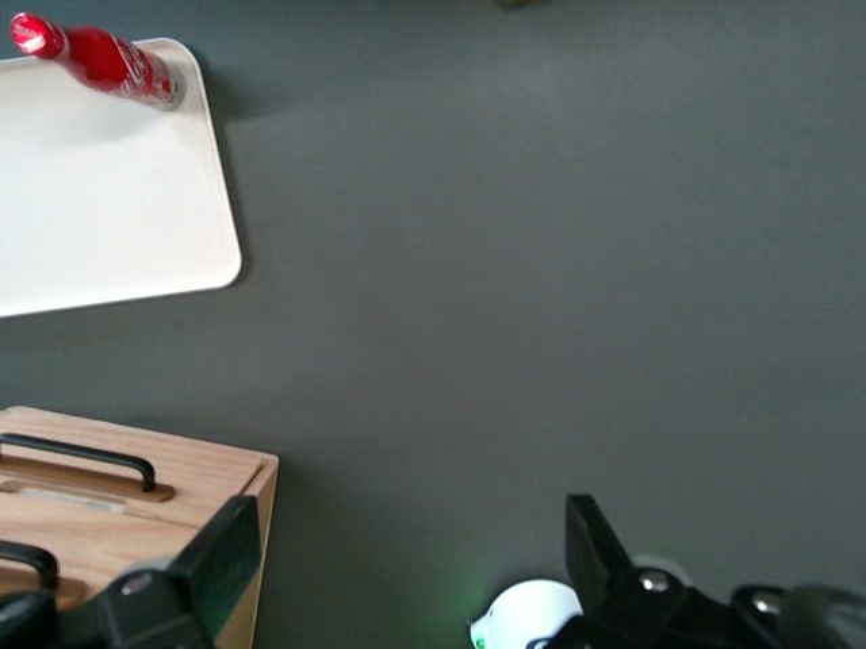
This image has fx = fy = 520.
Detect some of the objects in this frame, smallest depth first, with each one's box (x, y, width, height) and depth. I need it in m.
1. red bottle: [9, 12, 174, 98], 0.432 m
2. wooden box: [0, 407, 279, 242], 0.482 m
3. white tray: [0, 39, 241, 279], 0.585 m

